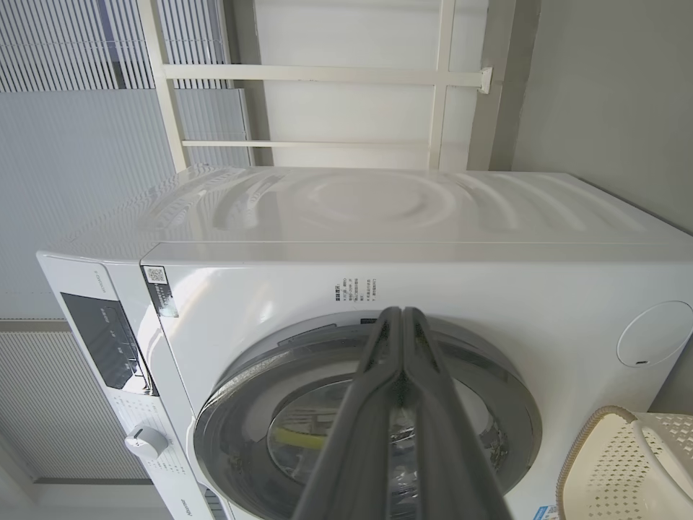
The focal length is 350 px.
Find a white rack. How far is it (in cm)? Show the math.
Pixel: (441, 78)
Opposite edges: (155, 85), (489, 85)
Apparent size = 489 − 155 = 334 px
True size ≈ 90.9 cm
Distance = focal length × true size / apparent size = 350 × 90.9 / 334 = 95.3 cm
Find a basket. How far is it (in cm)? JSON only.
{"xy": [640, 488], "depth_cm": 51.0}
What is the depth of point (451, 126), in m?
1.127
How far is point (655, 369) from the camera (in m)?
0.438
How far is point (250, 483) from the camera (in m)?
0.460
